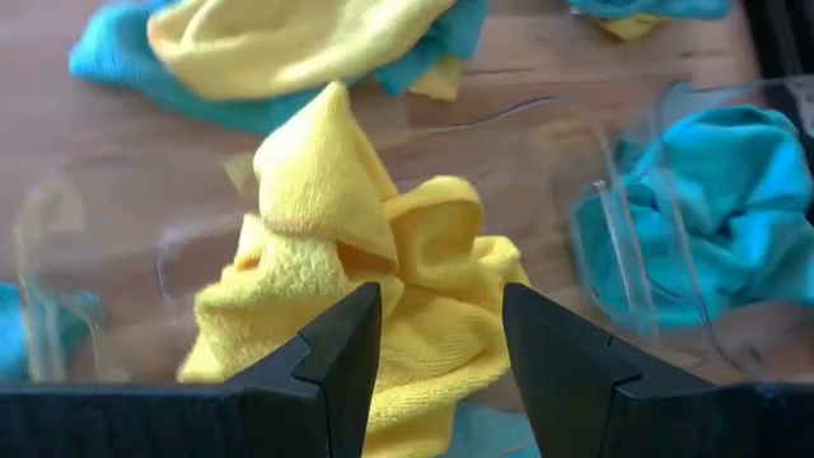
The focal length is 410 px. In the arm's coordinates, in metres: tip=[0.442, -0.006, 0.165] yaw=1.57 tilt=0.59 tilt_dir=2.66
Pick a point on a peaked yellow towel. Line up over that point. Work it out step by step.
Peaked yellow towel: pixel (369, 242)
Going straight down, the gripper lands at: (350, 302)
Error right in the picture ≈ -0.010 m (measured in the arm's xy plane; from this camera angle, the point appears right of the landing spot)
Error up in the picture ≈ 0.025 m
Picture right, in the arm's axes = (cos(yaw), sin(yaw)) = (cos(1.57), sin(1.57)) = (0.001, 1.000)
Picture up, in the arm's axes = (-sin(yaw), cos(yaw)) = (-1.000, 0.001)
Move = error right · picture right + error up · picture up = -0.010 · (0.001, 1.000) + 0.025 · (-1.000, 0.001) = (-0.025, -0.010) m
Goal = tip + move = (0.442, -0.006) + (-0.025, -0.010) = (0.417, -0.016) m
Length of the move = √((-0.025)² + (-0.010)²) = 0.027 m
Already lined up (within 0.02 m)? 0.027 ≥ 0.02, so no
